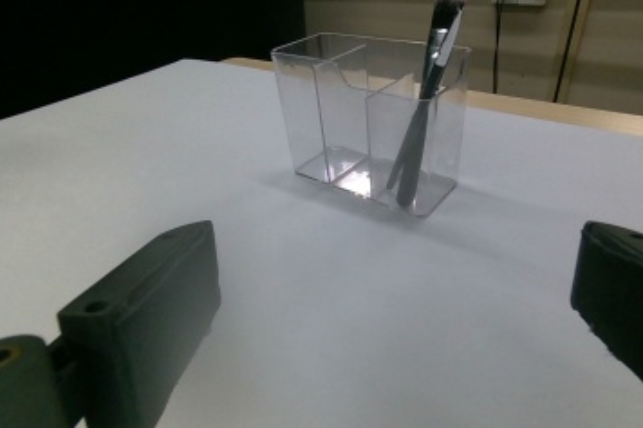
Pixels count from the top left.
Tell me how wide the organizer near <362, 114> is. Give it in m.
about 0.130 metres

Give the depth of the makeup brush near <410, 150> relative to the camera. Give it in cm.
about 24.3 centimetres

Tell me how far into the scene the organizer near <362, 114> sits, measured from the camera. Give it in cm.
about 25.1 centimetres

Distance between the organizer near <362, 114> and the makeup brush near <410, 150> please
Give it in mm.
about 39 millimetres

